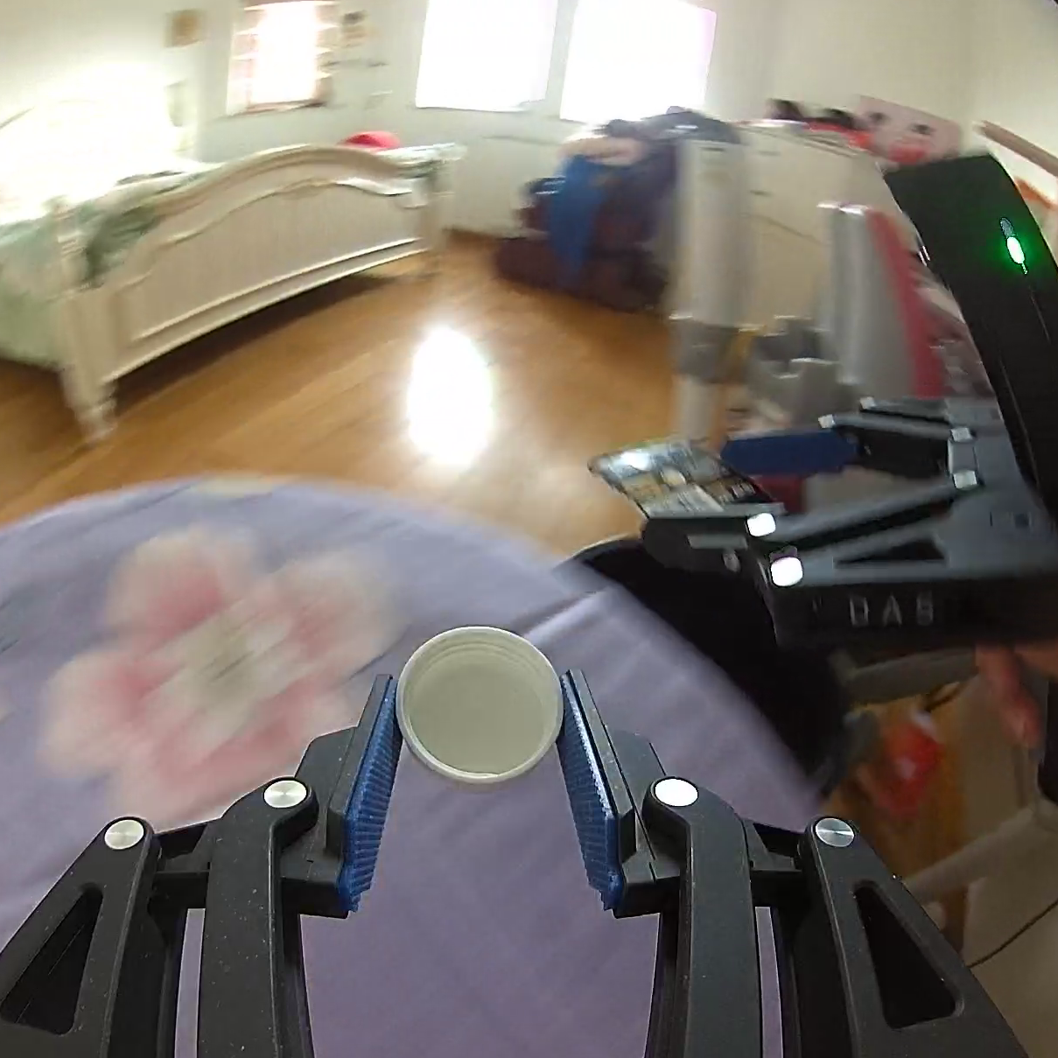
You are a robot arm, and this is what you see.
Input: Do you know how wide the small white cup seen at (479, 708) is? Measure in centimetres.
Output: 3.5 cm
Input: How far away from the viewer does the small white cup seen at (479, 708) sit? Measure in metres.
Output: 0.115 m
